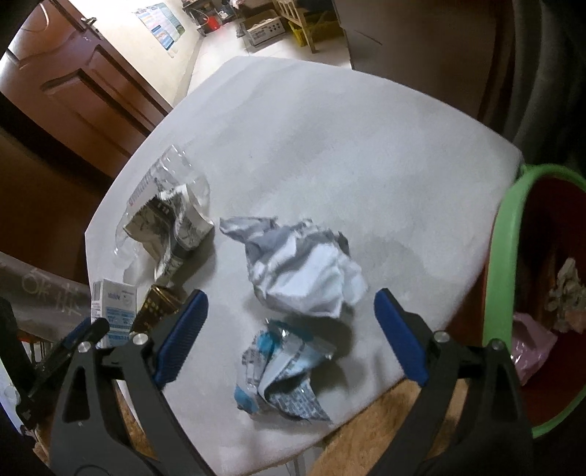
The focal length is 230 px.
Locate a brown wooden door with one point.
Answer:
(73, 80)

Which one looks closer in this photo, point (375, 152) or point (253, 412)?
point (253, 412)

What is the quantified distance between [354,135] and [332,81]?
0.106m

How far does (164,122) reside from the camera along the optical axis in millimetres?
359

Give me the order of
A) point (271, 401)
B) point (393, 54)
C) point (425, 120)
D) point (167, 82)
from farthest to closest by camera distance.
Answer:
point (167, 82) > point (393, 54) > point (425, 120) > point (271, 401)

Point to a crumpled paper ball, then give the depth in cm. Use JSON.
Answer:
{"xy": [307, 278], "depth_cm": 11.4}

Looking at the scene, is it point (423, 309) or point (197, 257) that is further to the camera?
point (197, 257)

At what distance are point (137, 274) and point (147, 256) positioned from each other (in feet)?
0.096

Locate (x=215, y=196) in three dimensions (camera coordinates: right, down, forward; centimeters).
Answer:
(-7.8, -3.6, 22.4)

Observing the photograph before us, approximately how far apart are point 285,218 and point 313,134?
9.2 cm

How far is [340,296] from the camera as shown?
10.5 centimetres

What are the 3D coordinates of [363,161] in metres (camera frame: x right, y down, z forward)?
(0.062, -0.059, 0.178)

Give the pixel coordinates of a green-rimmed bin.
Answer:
(513, 227)

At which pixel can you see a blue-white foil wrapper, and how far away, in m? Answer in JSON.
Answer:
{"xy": [282, 373], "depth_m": 0.116}

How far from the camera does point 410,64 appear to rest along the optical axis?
0.395 meters

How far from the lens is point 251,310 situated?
0.167 m

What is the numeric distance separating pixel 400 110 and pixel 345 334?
0.686ft

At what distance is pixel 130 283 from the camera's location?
0.764 feet

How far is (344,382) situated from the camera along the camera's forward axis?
0.125 m

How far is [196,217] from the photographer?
7.06 inches

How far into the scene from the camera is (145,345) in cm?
6.1
